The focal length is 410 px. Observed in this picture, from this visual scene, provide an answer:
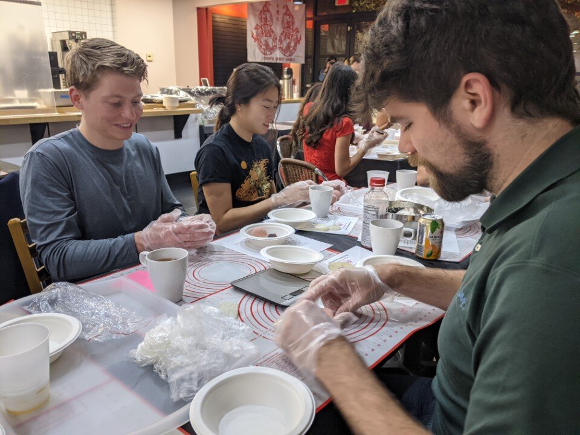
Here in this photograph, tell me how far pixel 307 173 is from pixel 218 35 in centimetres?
737

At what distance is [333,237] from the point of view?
1.69 meters

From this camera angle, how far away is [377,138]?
143 inches

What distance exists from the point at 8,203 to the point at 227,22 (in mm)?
8820

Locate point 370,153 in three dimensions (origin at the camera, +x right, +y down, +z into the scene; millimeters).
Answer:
(750, -603, 3875)

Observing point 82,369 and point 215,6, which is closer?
point 82,369

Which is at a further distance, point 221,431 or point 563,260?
point 221,431

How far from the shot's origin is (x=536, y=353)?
54 cm

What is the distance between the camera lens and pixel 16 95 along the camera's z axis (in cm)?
423

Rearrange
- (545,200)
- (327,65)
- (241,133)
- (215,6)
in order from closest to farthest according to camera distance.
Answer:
1. (545,200)
2. (241,133)
3. (327,65)
4. (215,6)

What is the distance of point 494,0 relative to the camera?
75 cm

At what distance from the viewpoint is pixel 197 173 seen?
2.21m

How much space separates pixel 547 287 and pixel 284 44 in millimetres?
9319

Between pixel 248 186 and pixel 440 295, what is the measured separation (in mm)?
1361

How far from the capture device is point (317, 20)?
980 centimetres

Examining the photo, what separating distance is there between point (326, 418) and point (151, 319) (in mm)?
505

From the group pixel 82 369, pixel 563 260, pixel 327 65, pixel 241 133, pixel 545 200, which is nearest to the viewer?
pixel 563 260

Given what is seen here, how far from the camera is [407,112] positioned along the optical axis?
34.8 inches

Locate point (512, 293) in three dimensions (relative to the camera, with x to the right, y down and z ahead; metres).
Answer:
(0.32, 0.11, 0.59)

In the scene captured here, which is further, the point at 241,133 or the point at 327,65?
the point at 327,65

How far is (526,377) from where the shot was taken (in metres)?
0.55

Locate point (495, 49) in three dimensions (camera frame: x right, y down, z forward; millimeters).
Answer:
(366, -300, 737)

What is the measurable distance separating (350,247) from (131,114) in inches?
40.6
